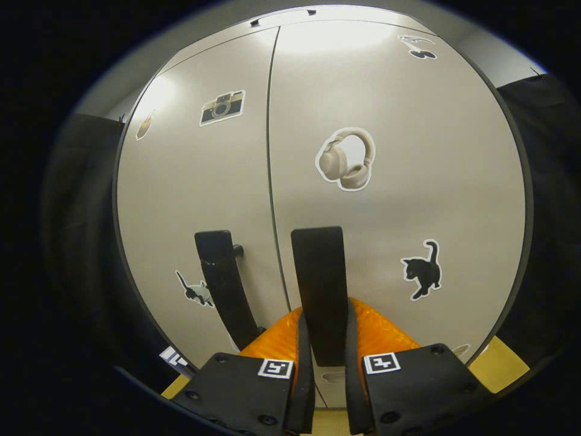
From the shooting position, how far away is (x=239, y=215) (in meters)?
0.167

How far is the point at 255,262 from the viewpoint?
0.544 ft

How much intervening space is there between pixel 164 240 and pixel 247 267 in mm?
113

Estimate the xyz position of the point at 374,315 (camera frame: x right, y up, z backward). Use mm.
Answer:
(51, -71, -100)

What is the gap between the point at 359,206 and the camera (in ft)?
0.471

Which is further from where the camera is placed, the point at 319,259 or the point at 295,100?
the point at 295,100

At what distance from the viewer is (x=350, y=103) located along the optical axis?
0.138m

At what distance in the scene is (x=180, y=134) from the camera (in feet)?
0.576

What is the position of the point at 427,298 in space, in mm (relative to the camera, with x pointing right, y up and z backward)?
(122, -85, -130)

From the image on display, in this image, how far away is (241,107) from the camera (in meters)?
0.160

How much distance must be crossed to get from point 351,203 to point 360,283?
7.5cm

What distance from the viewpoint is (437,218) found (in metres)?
0.129

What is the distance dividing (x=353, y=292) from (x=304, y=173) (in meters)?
0.119

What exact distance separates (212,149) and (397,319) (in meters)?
0.258

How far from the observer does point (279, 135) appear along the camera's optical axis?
6.10 inches

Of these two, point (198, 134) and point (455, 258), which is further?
point (198, 134)

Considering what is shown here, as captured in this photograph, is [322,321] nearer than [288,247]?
Yes

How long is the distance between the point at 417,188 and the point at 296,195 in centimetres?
10.0

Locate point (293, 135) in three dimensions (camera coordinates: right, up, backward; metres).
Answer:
(0.000, 0.079, -0.152)

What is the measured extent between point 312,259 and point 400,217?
85 millimetres

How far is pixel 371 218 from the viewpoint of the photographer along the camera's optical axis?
5.60 inches
